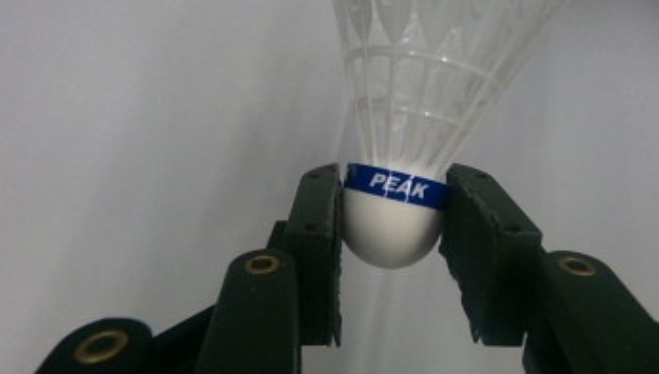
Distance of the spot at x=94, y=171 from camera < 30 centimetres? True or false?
True.
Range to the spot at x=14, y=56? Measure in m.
0.200 metres.
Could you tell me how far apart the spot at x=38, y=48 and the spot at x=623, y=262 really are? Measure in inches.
10.8 inches.
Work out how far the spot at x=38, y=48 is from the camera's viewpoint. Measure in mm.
201 millimetres.
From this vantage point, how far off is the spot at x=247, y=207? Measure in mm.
168 millimetres.
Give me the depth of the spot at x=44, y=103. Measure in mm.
189 millimetres.
